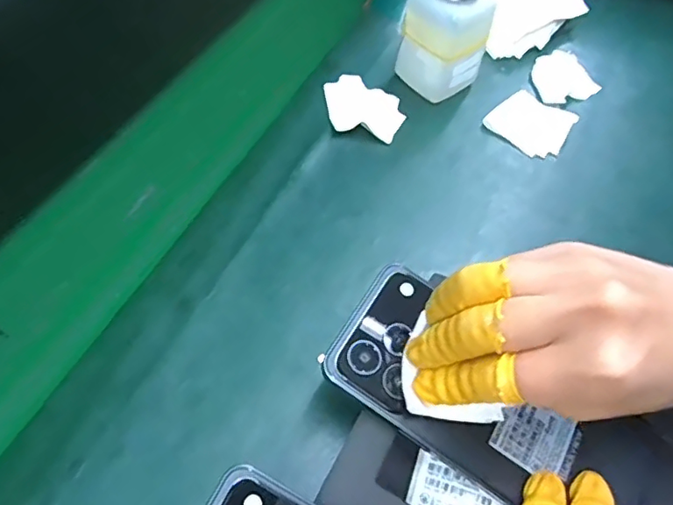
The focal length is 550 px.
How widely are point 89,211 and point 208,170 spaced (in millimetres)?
86

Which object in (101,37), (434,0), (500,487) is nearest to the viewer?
(500,487)

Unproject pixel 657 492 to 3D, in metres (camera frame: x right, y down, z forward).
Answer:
(0.160, 0.119, 0.280)

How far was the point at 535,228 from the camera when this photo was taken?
38.3 centimetres

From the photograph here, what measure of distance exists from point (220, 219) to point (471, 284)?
20.4cm

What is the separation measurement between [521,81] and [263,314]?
300mm

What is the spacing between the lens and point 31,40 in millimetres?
742

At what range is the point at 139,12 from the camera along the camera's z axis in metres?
0.773

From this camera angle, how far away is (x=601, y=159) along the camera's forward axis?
16.47 inches

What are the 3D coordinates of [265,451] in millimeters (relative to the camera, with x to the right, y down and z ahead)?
(-38, 105, 293)

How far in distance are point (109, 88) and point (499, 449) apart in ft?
2.513

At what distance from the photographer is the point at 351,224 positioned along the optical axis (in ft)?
1.252

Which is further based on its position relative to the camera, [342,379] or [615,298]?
[342,379]

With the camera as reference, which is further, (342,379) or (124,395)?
(124,395)

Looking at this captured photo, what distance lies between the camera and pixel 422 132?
426mm

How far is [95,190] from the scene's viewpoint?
1.264 ft

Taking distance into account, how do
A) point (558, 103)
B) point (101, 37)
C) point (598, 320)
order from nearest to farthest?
point (598, 320)
point (558, 103)
point (101, 37)

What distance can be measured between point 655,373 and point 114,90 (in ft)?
2.659

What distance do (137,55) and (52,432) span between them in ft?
2.156

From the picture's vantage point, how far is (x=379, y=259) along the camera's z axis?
1.208ft

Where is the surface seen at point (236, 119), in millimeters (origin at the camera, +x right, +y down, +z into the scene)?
(-78, -103, 418)

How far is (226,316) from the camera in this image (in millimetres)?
331

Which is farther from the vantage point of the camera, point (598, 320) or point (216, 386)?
point (216, 386)
